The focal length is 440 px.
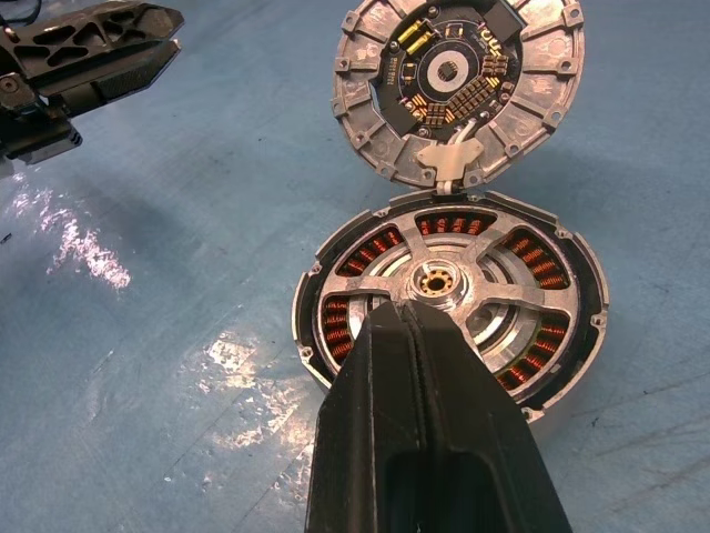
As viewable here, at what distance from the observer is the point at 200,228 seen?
24.7 cm

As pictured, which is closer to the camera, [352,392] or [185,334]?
[352,392]

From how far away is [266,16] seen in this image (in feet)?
1.439

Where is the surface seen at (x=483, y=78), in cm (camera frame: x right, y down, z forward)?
(5.0, -7.2, 16.3)

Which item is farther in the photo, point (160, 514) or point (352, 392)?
point (160, 514)

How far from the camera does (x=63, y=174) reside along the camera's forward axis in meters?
0.336

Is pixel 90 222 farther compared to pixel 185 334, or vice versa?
pixel 90 222

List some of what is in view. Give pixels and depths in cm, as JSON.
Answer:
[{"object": "motor housing", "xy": [595, 322], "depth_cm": 12.1}, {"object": "open lid", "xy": [460, 78], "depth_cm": 16.7}, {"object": "spoked rotor", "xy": [465, 290], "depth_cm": 13.6}]

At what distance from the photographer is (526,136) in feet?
0.514

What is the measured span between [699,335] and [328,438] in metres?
0.139

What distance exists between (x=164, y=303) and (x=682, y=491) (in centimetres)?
21.0

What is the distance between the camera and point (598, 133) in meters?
0.212

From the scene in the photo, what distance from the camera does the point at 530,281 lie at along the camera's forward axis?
13.8 centimetres

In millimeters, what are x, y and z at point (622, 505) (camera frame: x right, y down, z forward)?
(75, 64, 118)

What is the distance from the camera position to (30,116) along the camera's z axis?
19.9cm

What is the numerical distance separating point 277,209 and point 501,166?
12.4cm

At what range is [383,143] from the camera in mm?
176

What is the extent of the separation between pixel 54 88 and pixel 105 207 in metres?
0.111
